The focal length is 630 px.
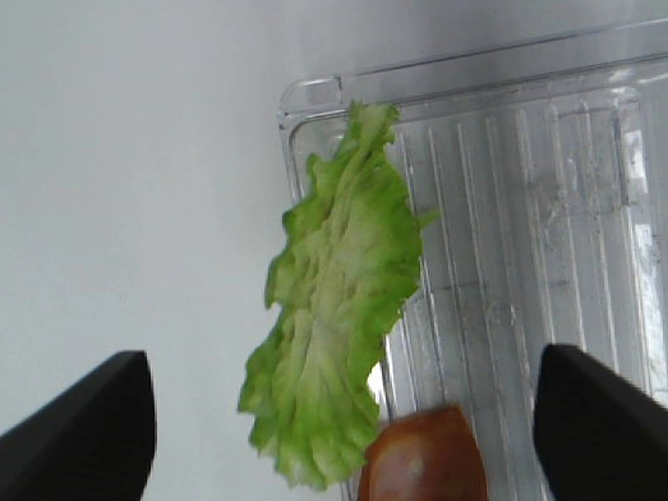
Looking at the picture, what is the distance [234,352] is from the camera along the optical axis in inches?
10.33

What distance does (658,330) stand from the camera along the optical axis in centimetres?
24.5

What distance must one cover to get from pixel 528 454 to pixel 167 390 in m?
0.150

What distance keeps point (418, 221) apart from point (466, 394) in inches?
2.86

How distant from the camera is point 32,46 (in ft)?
0.823

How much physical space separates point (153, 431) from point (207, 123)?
153mm

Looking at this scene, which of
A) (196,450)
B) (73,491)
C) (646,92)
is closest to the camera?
(73,491)

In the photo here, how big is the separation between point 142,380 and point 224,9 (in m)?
0.173

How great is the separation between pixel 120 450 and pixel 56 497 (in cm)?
2.1

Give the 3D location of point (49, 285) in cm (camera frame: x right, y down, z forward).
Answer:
(-11.8, 1.4, 26.5)

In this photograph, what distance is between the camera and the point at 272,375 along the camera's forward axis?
0.530 feet

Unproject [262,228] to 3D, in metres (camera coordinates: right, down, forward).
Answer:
(-0.029, -0.009, 0.253)

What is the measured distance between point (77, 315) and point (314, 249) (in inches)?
5.41

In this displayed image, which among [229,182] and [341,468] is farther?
[229,182]

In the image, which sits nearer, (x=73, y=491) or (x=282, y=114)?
(x=73, y=491)

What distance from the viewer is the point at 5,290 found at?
10.50 inches

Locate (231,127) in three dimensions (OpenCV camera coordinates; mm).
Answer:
(-40, -49, 249)

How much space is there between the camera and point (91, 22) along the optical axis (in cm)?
24.7

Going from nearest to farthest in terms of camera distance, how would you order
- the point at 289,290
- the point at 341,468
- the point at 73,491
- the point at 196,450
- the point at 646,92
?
the point at 73,491, the point at 289,290, the point at 341,468, the point at 646,92, the point at 196,450

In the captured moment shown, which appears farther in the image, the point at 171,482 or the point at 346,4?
the point at 171,482

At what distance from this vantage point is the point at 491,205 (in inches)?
9.64

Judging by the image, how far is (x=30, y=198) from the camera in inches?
10.23

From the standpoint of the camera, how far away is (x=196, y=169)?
0.252 metres
